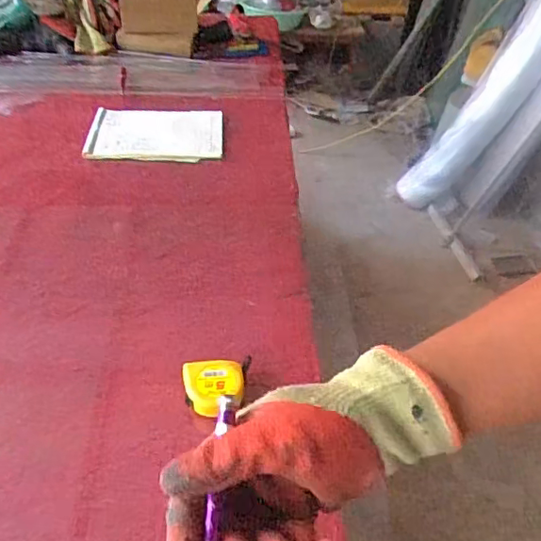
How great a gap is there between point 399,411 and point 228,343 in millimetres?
408

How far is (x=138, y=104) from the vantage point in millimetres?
1254

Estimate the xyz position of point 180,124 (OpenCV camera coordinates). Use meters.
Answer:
(-0.192, -0.311, 1.163)

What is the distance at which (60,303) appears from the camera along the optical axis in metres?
0.76

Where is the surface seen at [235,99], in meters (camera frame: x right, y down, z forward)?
(-0.083, -0.400, 1.276)

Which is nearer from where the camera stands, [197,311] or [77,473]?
[77,473]

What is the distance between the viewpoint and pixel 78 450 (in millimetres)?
615

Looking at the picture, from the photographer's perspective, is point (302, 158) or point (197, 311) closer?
point (197, 311)

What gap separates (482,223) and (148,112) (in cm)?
159.3

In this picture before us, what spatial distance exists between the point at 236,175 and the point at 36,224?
37.7cm

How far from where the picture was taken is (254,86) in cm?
131.1

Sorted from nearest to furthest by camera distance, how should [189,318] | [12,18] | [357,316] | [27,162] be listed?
[189,318], [27,162], [12,18], [357,316]

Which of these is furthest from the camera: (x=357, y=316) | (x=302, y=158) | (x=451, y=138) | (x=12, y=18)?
(x=302, y=158)

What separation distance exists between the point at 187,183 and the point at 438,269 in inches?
52.95

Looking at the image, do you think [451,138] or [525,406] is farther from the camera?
[451,138]

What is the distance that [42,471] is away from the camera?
1.947 ft

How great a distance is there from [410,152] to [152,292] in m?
2.20

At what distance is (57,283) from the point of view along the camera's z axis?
79.0 centimetres

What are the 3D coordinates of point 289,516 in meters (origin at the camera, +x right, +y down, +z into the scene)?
(0.013, 0.167, 0.369)

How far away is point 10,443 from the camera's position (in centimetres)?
61.6

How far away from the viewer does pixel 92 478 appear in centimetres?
59.0

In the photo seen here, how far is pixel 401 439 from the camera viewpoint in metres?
0.36

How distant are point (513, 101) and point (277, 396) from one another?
2.05m
